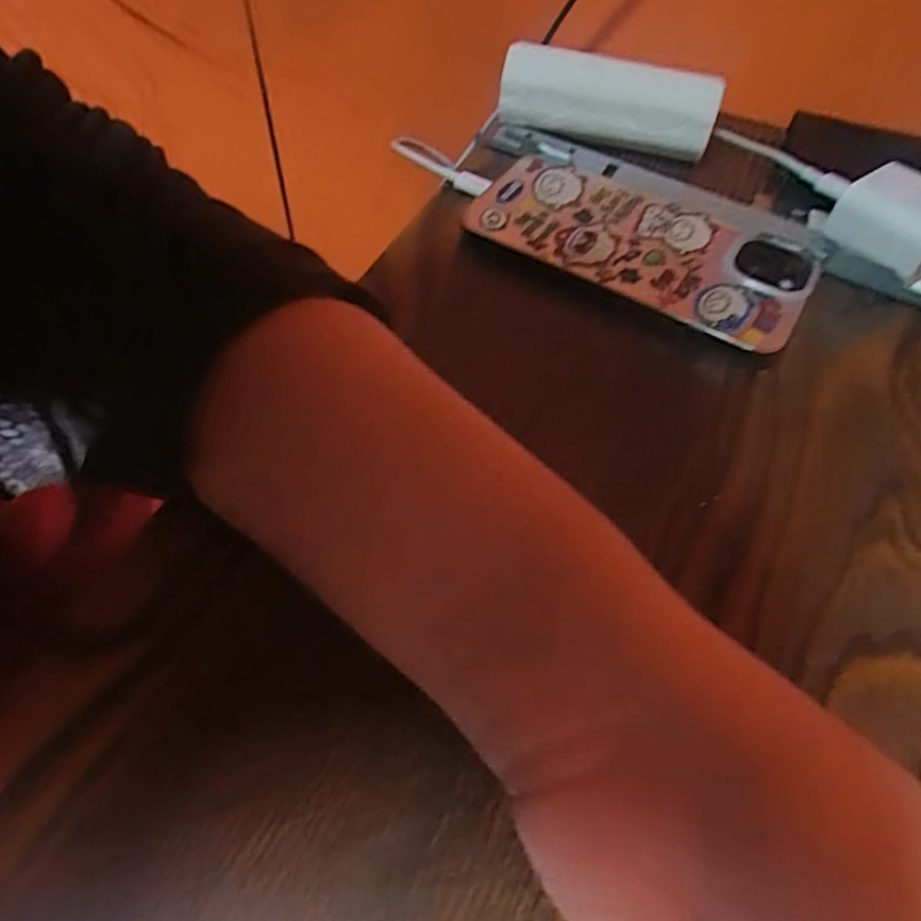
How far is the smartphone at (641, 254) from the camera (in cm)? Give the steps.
Opposite edges: (490, 185), (798, 317)
Actual span parallel to the image plane ≈ 14.2 cm
Apparent span = √((798 − 490)² + (317 − 185)²) = 335 px
Focal length ≈ 640 px
Depth = focal length × actual span ÷ apparent span = 640 × 14.2 ÷ 335 = 27.1 cm
